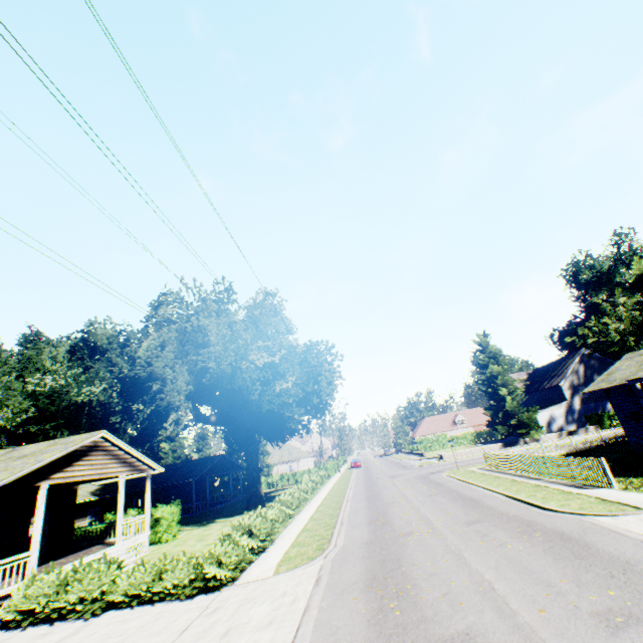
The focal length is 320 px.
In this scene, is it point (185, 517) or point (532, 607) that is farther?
point (185, 517)

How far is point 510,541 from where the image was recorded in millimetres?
10359

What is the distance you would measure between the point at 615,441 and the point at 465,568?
28.2 m

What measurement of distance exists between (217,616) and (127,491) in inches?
1131

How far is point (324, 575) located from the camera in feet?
34.3

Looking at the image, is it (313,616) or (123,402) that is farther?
(123,402)

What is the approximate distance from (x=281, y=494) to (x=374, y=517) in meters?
7.78

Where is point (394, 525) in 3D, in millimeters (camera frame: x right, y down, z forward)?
(3375, 9474, 14898)

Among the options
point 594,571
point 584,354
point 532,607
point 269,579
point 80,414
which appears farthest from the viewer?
point 584,354

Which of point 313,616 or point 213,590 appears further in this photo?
point 213,590

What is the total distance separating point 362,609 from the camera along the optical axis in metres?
7.81

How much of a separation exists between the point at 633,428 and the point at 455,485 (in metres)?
12.3

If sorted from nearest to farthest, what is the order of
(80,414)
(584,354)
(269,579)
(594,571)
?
1. (594,571)
2. (269,579)
3. (80,414)
4. (584,354)

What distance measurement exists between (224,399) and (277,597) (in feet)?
70.6

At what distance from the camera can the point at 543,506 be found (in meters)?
13.2

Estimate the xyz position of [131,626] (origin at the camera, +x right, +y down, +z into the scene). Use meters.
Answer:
(-5.58, 8.94, 9.42)

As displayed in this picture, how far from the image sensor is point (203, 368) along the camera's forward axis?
3000cm

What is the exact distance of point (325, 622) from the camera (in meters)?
7.54

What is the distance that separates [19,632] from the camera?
34.8 ft

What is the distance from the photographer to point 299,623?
7.70 m

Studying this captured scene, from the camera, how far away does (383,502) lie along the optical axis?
69.2 ft

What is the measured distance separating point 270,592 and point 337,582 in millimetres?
2068

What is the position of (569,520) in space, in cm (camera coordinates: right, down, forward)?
(861, 693, 1118)
